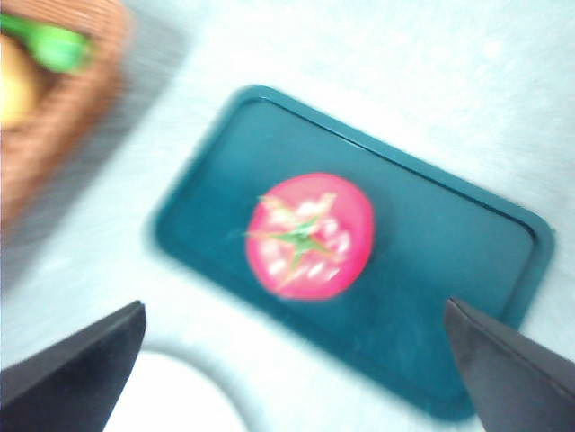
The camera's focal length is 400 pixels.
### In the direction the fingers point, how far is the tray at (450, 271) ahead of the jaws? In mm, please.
147 millimeters

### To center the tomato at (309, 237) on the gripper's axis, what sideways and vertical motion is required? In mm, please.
right: 8 millimeters; down: 25 millimeters

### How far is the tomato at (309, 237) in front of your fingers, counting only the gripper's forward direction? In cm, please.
10.9 centimeters

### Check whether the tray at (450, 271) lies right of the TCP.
yes

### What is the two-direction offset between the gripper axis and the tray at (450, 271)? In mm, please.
right: 109 millimeters; down: 68 millimeters

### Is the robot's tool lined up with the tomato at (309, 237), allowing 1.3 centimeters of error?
no

